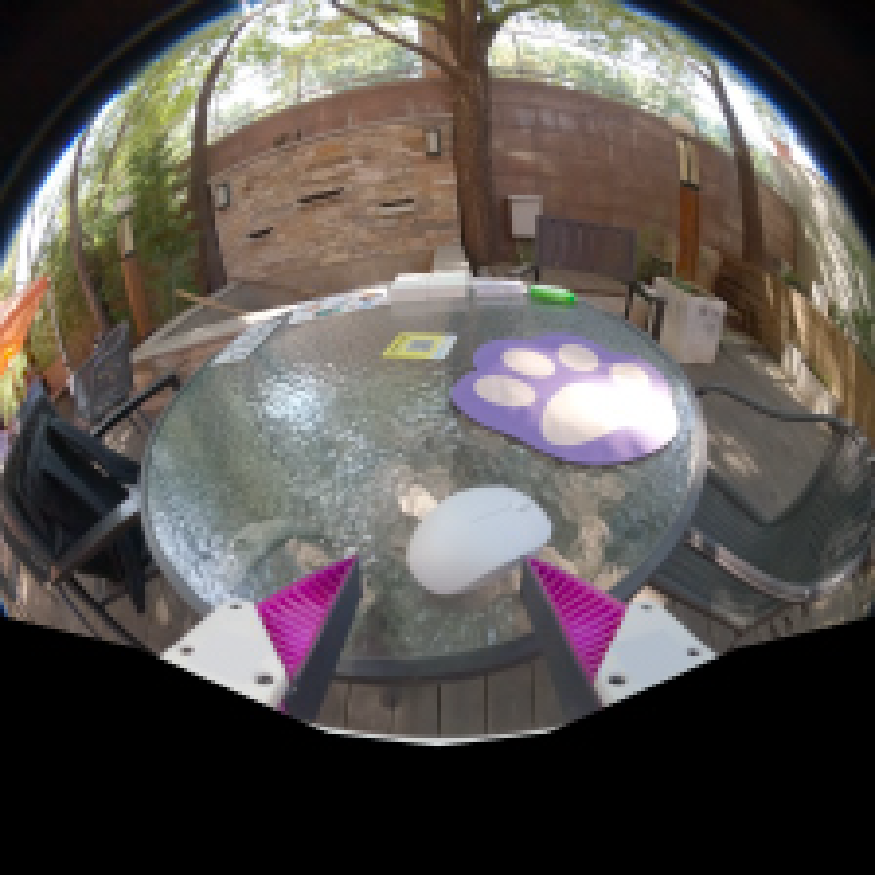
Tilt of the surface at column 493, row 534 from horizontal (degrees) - 22 degrees
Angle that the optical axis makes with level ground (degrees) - 41 degrees
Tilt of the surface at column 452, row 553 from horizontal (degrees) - 27 degrees
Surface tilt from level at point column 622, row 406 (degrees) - 1 degree
